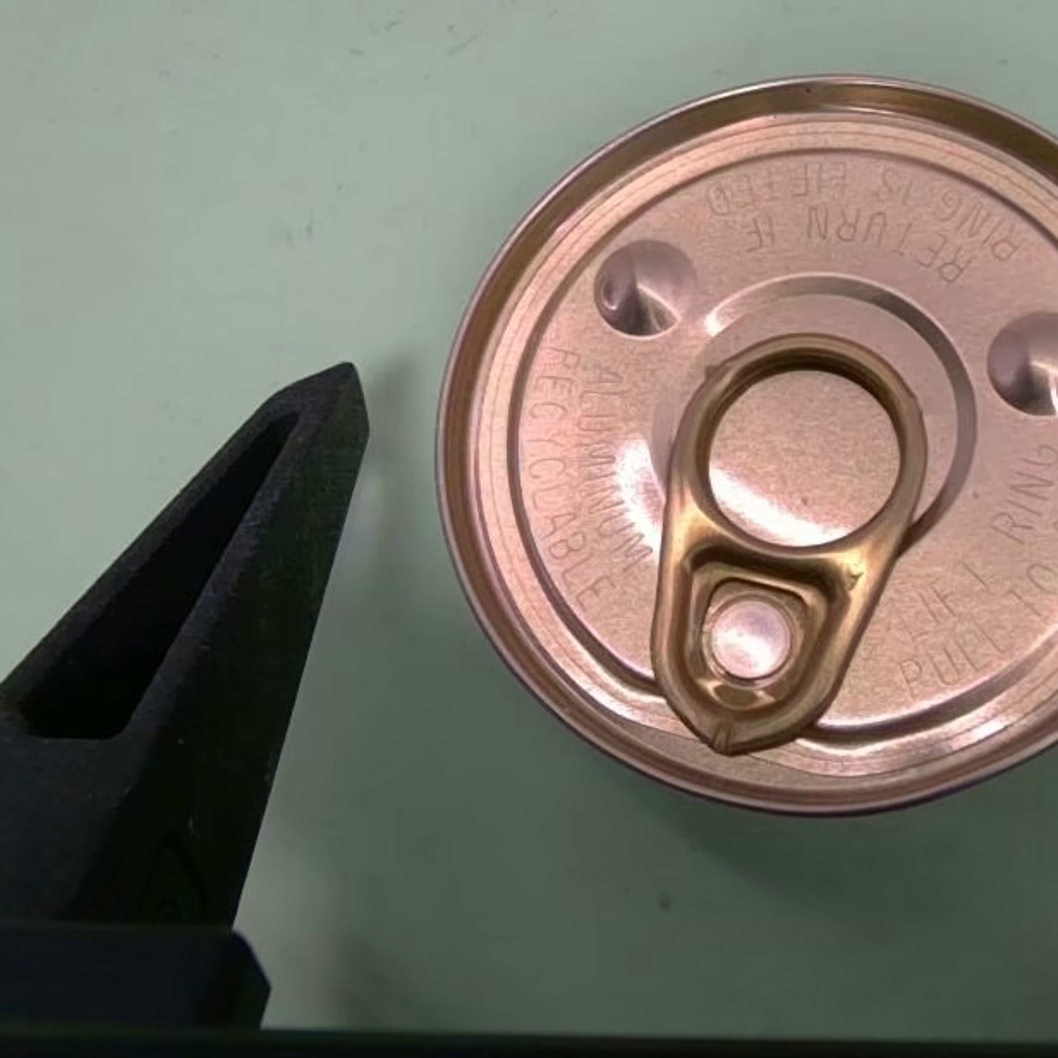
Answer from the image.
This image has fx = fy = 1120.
Can the hand, opened 0.9 cm, get around the gold pull-tab lid?
nope
How far does the gold pull-tab lid lie from the point of view of this shot in cm?
9.3 cm
Can you estimate how long the gold pull-tab lid is in cm?
3.7 cm
